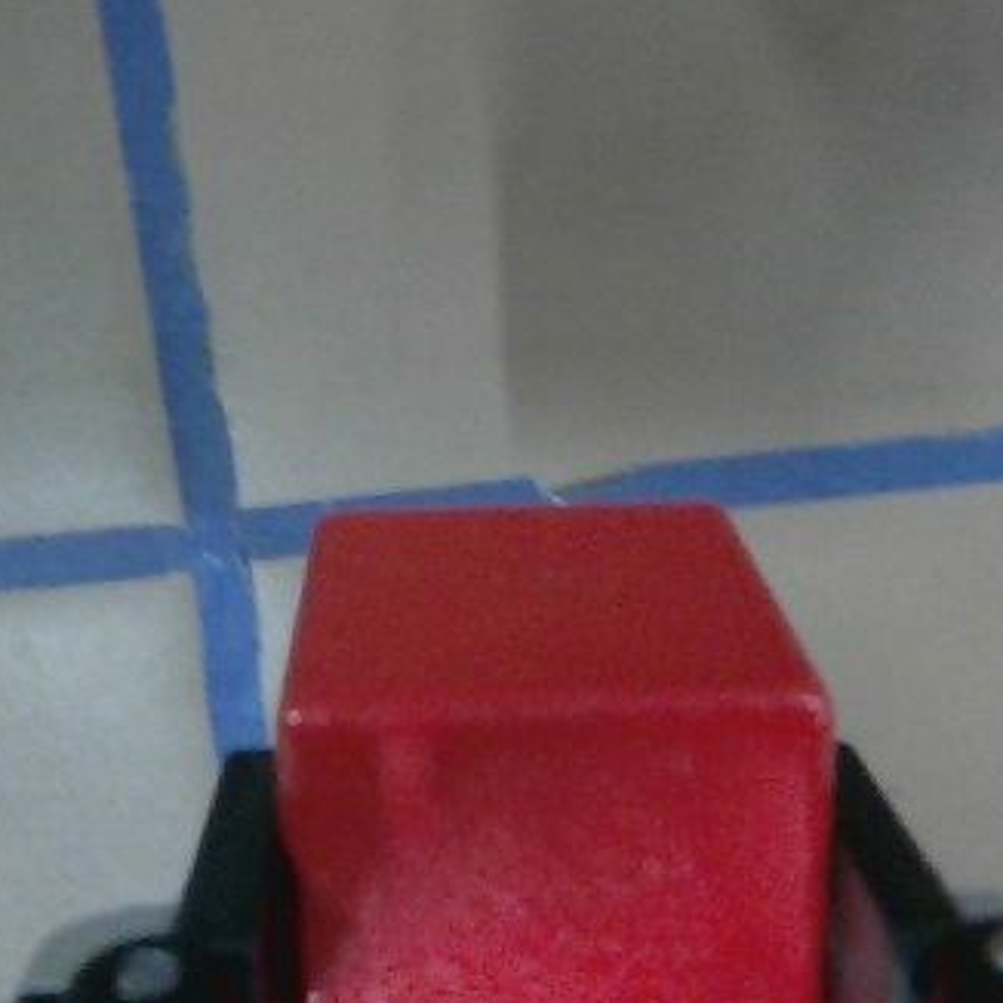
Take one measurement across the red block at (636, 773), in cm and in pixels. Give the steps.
True size ≈ 4.9 cm
Edge pixels: (278, 773), (835, 773)
Size in the image = 835 - 278 = 557 px
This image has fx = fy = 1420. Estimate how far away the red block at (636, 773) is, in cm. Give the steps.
Depth = focal length × true size / size in the image = 1420 × 4.9 / 557 = 12.5 cm
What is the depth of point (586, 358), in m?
0.229
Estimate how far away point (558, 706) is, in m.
0.123
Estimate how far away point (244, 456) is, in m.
0.234
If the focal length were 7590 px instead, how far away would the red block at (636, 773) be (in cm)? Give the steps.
Depth = focal length × true size / size in the image = 7590 × 4.9 / 557 = 66.8 cm
